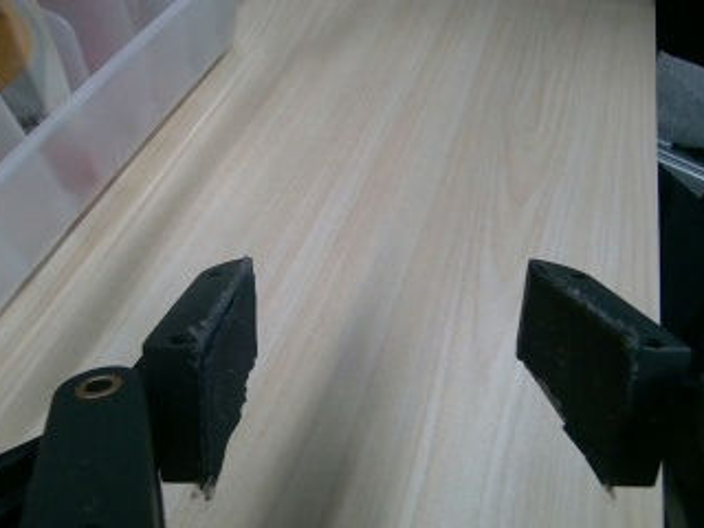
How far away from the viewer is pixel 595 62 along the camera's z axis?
28.8 cm

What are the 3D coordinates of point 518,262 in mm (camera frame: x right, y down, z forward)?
(70, 0, 201)

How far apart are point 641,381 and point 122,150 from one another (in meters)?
0.175

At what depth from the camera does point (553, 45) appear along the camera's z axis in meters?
0.290

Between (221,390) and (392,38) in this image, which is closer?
(221,390)

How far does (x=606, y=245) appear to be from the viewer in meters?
0.215

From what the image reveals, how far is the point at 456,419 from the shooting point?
16.2cm

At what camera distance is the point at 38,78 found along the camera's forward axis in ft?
0.455

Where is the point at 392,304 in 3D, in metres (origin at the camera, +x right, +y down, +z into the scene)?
(0.015, 0.015, 0.180)

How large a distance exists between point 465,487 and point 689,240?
0.264 m

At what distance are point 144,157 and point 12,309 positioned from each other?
0.075 m

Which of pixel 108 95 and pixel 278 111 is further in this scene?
pixel 278 111

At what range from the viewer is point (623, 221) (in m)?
0.225

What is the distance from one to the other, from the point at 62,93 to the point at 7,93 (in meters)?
0.015

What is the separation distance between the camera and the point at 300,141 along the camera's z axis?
213mm

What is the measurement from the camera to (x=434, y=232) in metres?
0.201

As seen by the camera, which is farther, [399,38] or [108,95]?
[399,38]
